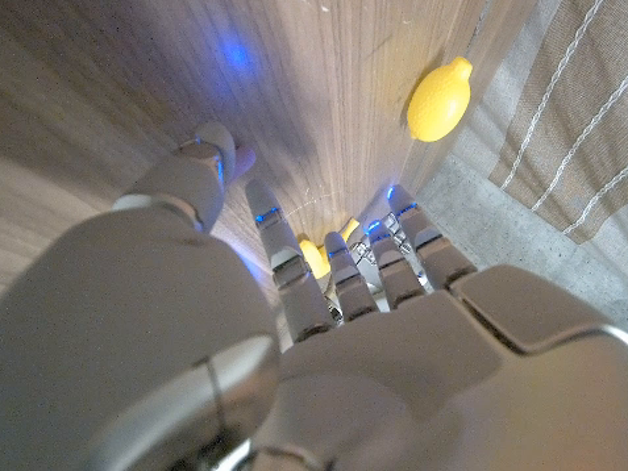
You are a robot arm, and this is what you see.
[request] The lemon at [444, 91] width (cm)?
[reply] about 5.1 cm
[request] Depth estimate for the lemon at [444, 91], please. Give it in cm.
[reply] about 28.2 cm
